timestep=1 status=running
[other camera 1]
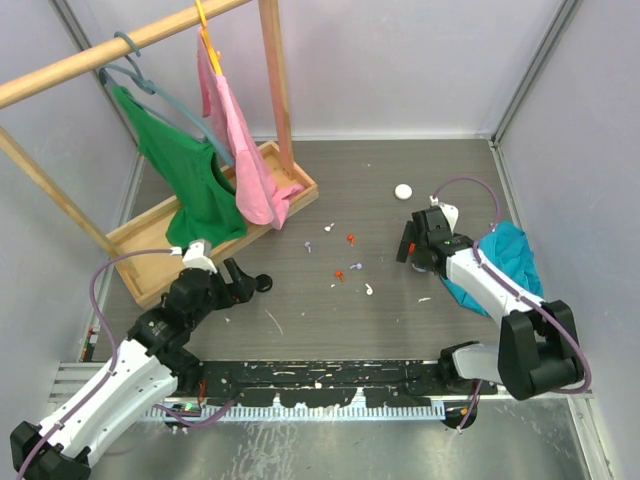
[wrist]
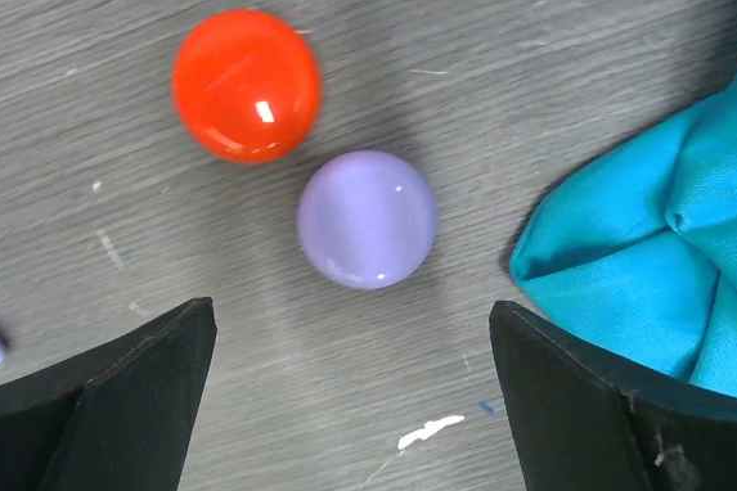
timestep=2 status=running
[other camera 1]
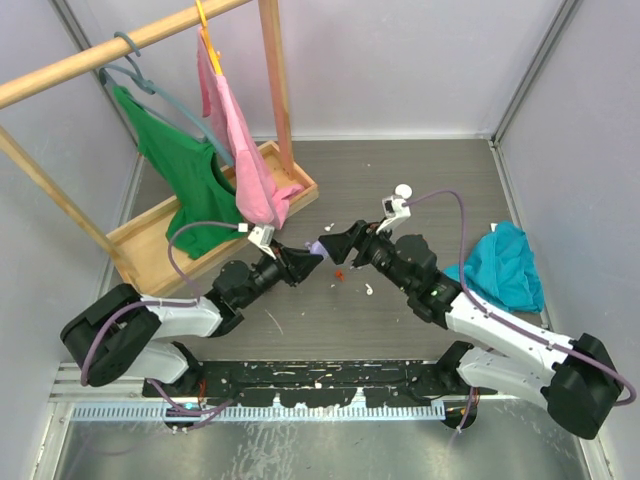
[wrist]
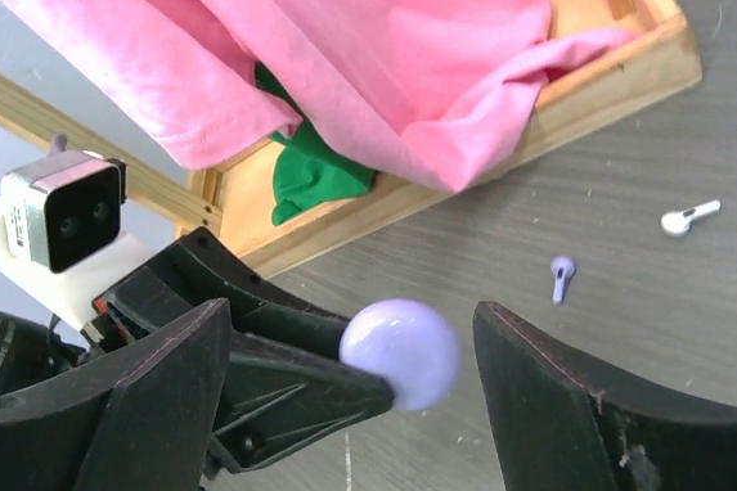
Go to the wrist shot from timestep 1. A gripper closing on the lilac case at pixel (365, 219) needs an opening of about 4.9 cm.
